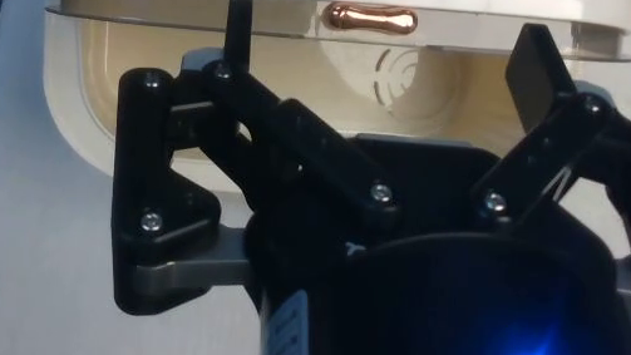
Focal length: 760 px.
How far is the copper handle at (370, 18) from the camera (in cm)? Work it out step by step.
Actual size ≈ 4.7 cm
Opposite edges: (321, 15), (418, 21)
Size in pixels = √((418 − 321)² + (21 − 15)²) = 97 px
Depth = focal length × actual size ÷ size in pixels = 760 × 4.7 ÷ 97 = 36.8 cm
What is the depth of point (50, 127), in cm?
62.3
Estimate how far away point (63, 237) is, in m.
0.64
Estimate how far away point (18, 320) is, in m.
0.64
